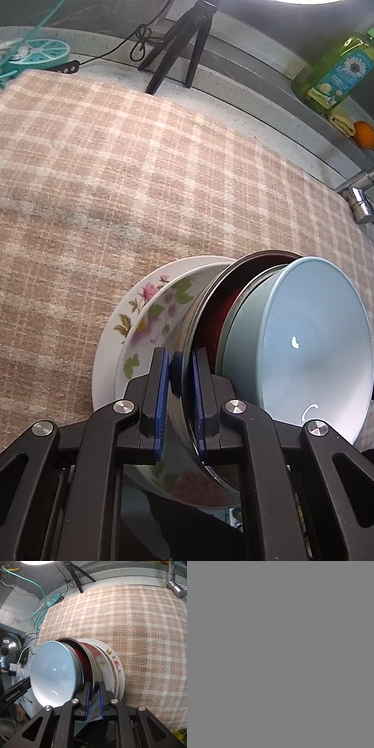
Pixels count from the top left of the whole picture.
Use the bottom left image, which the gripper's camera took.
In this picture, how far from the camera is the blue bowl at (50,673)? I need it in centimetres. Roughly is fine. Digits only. 13
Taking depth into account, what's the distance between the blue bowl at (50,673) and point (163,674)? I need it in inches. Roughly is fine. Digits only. 9
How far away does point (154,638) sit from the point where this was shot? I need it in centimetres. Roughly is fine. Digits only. 17
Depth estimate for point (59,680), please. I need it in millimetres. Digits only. 115
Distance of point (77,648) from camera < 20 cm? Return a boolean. True
